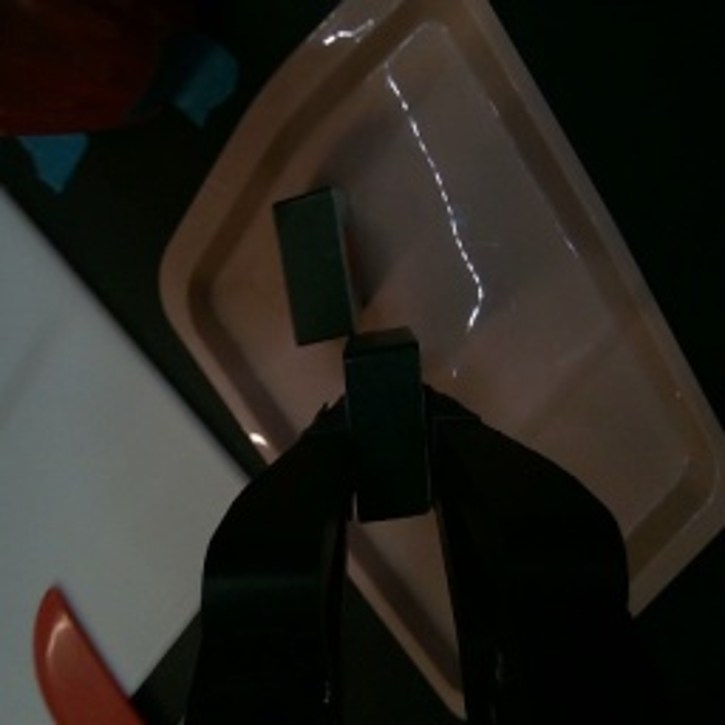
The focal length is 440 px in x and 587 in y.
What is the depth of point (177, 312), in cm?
18.3
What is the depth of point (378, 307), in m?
0.19
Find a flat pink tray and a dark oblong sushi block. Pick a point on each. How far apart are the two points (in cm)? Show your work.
Flat pink tray: at (514, 312), depth ≈ 18.3 cm
Dark oblong sushi block: at (318, 256), depth ≈ 14.5 cm
Gap across the image ≈ 7.7 cm
Depth gap = 18.3 − 14.5 = 3.8 cm
Total distance = √(gap across the image² + depth gap²) = √(7.7² + 3.8²) = 8.6 cm
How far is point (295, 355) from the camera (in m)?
0.19
